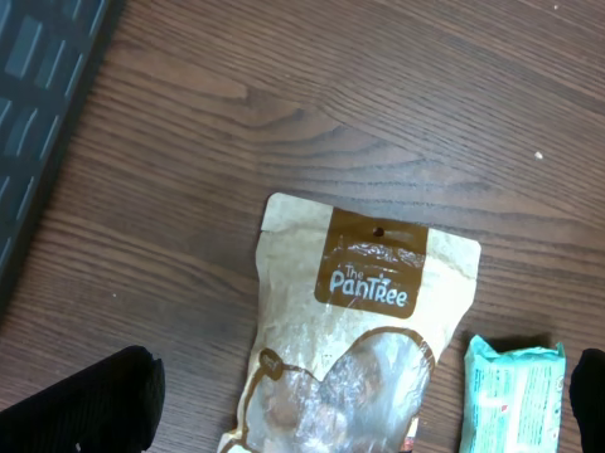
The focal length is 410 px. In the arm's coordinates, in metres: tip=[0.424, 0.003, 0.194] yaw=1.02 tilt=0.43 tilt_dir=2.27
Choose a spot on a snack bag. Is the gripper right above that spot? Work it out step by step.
Snack bag: pixel (368, 278)
Spot straight below the gripper: (314, 266)
Error right in the picture: about 0.035 m
Error up in the picture: about -0.008 m
Picture right, in the arm's axes = (cos(yaw), sin(yaw)) = (cos(1.02), sin(1.02)) = (0.523, 0.852)
Picture up, in the arm's axes = (-sin(yaw), cos(yaw)) = (-0.852, 0.523)
Move = error right * picture right + error up * picture up = 0.035 * (0.523, 0.852) + (-0.008) * (-0.852, 0.523) = (0.025, 0.026) m
New position = tip + move = (0.424, 0.003) + (0.025, 0.026) = (0.449, 0.029) m
Length of the move = sqrt(0.025^2 + 0.026^2) = 0.036 m
Lined up (within 0.02 m)? 0.036 >= 0.02, so no
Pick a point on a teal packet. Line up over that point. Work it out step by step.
Teal packet: pixel (513, 379)
Spot straight below the gripper: (314, 266)
Error right in the picture: about 0.140 m
Error up in the picture: about -0.082 m
Picture right, in the arm's axes = (cos(yaw), sin(yaw)) = (cos(1.02), sin(1.02)) = (0.523, 0.852)
Picture up, in the arm's axes = (-sin(yaw), cos(yaw)) = (-0.852, 0.523)
Move = error right * picture right + error up * picture up = 0.140 * (0.523, 0.852) + (-0.082) * (-0.852, 0.523) = (0.143, 0.076) m
New position = tip + move = (0.424, 0.003) + (0.143, 0.076) = (0.567, 0.079) m
Length of the move = sqrt(0.143^2 + 0.076^2) = 0.162 m
Lined up before moving (within 0.02 m)? 0.162 >= 0.02, so no
